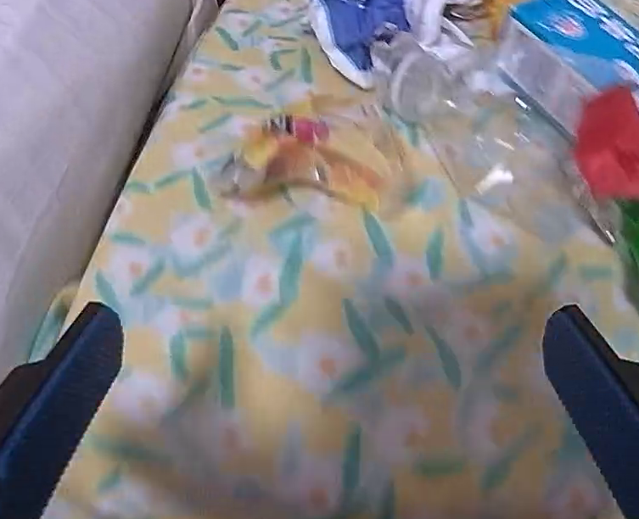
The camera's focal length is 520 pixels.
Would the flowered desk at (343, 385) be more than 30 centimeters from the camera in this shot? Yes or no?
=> no
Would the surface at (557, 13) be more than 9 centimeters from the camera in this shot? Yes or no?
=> yes
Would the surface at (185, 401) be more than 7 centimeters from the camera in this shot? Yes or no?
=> yes
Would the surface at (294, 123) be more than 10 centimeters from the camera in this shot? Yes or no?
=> yes
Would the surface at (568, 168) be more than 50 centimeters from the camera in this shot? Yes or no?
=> no
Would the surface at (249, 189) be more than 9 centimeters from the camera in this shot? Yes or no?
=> yes
